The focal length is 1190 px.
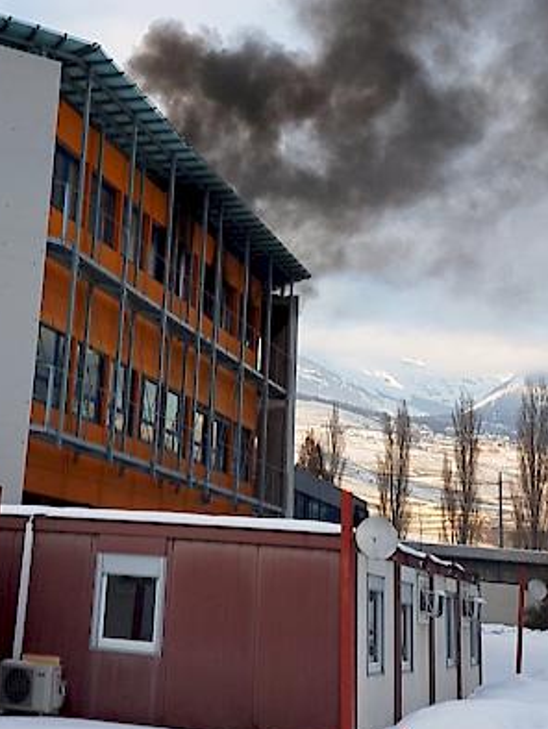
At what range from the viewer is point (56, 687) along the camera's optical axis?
713 inches

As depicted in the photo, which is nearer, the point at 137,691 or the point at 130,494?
the point at 137,691

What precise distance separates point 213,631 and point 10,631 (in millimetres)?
3582

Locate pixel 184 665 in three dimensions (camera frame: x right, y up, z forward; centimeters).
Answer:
(-135, -443, 1810)

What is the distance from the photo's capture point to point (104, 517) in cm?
1936

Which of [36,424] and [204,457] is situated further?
[204,457]

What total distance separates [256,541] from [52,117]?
14.5 metres

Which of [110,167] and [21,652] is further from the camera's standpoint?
[110,167]

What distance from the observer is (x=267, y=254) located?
1763 inches

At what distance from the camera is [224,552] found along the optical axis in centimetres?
1817

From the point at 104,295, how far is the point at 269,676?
17221 mm

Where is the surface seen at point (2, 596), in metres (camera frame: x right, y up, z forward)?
(-4.41, -3.74, 19.60)

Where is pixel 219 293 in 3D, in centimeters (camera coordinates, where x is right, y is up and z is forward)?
(-188, 244, 4035)

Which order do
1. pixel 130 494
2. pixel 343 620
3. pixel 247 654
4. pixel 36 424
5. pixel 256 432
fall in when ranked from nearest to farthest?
pixel 343 620 < pixel 247 654 < pixel 36 424 < pixel 130 494 < pixel 256 432

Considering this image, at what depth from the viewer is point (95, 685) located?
61.1ft

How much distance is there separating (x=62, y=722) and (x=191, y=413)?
21.7m

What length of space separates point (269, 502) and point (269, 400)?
405 cm

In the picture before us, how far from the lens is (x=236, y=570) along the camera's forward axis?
18.1 m

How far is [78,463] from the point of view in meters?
31.0

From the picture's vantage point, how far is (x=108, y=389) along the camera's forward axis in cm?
3298

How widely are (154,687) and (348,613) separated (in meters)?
4.41

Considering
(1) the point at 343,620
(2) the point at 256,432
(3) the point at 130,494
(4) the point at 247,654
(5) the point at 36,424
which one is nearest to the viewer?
(1) the point at 343,620

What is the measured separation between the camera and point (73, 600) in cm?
1903
